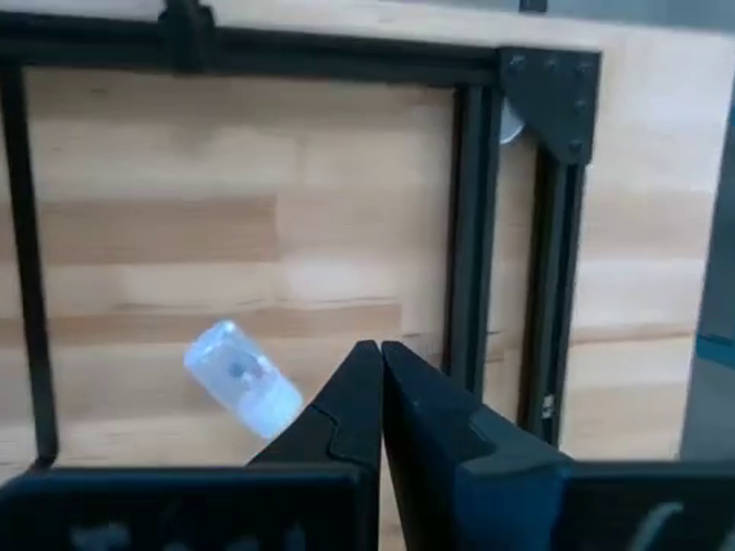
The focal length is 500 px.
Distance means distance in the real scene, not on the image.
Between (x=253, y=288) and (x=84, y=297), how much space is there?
9.0 cm

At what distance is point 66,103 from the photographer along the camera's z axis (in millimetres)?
239

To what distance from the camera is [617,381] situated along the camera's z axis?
350 millimetres

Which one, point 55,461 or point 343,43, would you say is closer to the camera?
point 343,43

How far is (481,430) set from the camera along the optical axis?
2.64 inches

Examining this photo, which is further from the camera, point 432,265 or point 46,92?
point 432,265

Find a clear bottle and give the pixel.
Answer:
(241, 375)

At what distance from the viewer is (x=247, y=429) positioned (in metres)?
0.29

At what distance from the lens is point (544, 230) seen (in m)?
0.30

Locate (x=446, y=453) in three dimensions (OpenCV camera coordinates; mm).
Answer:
(10, 22, 62)

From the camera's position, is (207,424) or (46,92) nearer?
(46,92)

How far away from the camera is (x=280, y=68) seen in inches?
9.49

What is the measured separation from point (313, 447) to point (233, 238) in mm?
225

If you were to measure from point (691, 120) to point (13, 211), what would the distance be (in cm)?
40.4

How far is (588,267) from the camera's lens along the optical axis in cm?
32.7

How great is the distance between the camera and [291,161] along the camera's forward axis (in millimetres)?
271

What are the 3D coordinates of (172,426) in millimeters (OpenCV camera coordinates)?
(-113, 87, 280)

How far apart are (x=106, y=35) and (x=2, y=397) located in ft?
0.64
